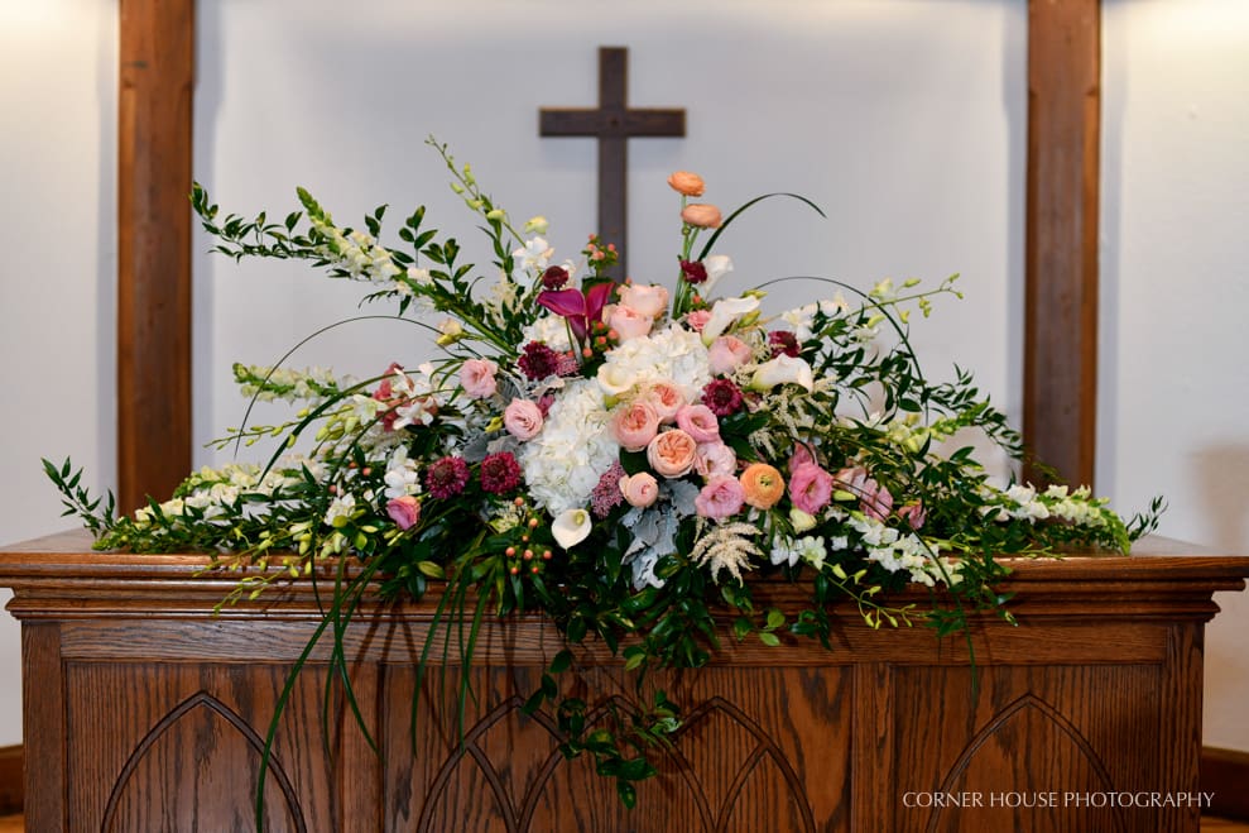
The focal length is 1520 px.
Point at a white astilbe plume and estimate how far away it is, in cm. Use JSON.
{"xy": [726, 549], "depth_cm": 193.8}
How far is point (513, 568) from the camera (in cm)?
194.2
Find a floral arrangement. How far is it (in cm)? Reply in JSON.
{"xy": [614, 458], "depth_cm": 201.5}
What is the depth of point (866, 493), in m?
2.08
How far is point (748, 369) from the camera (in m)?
2.07
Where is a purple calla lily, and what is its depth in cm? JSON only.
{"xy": [579, 306], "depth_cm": 206.4}
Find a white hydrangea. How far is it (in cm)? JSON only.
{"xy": [570, 449], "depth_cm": 199.6}
